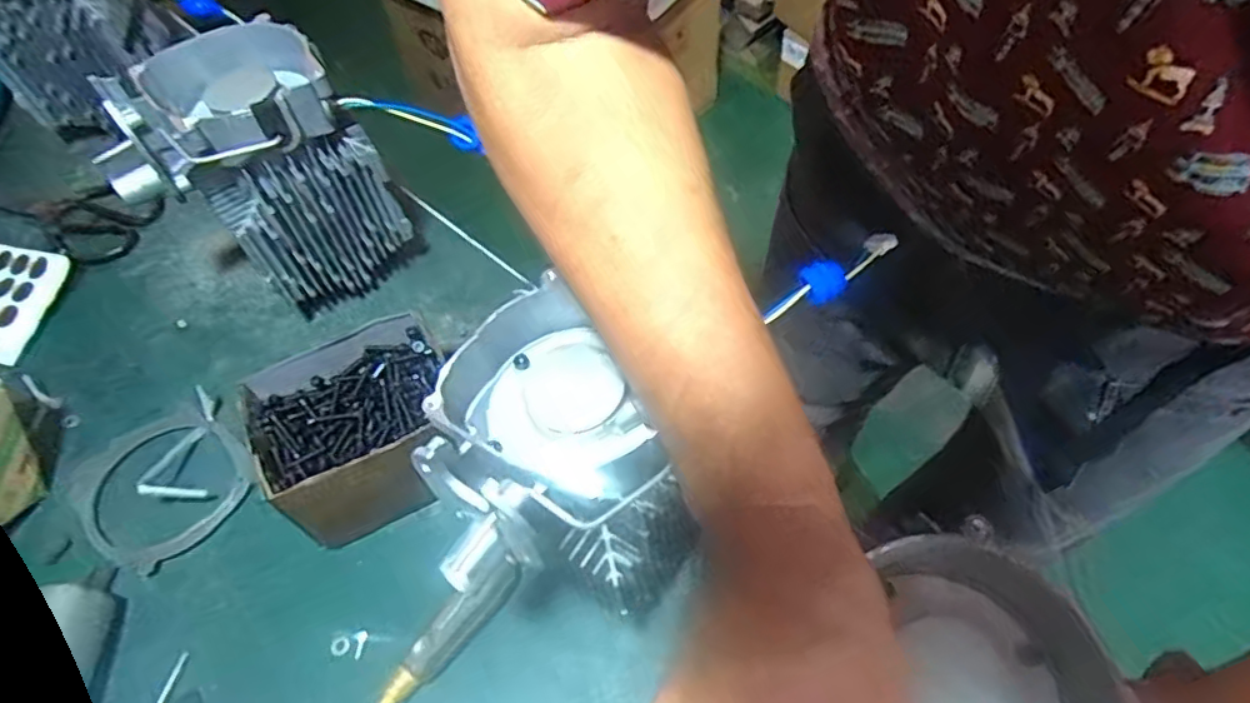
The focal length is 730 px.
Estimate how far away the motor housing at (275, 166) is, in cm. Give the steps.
Endpoints: (172, 44), (330, 306)
Physical size ≈ 24.3 cm
Size in pixels = √((330 - 172)² + (306 - 44)²) = 306 px
Depth = focal length · physical size / size in pixels = 730 · 24.3 / 306 = 58.0 cm
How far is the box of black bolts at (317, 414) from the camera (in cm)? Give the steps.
Endpoints: (248, 445), (443, 361)
Physical size ≈ 15.4 cm
Size in pixels = √((443 - 248)² + (445 - 361)²) = 212 px
Depth = focal length · physical size / size in pixels = 730 · 15.4 / 212 = 53.0 cm
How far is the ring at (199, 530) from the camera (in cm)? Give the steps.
Endpoints: (90, 544), (233, 434)
Physical size ≈ 13.7 cm
Size in pixels = √((233 - 90)² + (544 - 434)²) = 180 px
Depth = focal length · physical size / size in pixels = 730 · 13.7 / 180 = 55.6 cm
